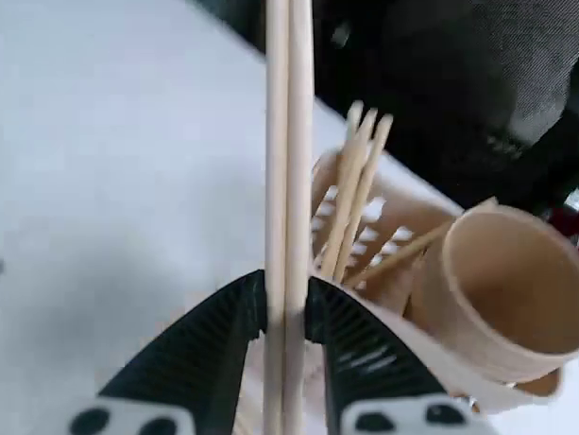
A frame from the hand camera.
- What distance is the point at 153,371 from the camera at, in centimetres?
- about 9.0 centimetres
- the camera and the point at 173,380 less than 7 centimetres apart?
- no
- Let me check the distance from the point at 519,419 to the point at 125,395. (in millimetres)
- about 362 millimetres
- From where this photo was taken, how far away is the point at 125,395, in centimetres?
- about 8.3 centimetres
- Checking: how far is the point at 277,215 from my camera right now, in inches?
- about 5.0 inches
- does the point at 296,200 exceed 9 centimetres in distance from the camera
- yes
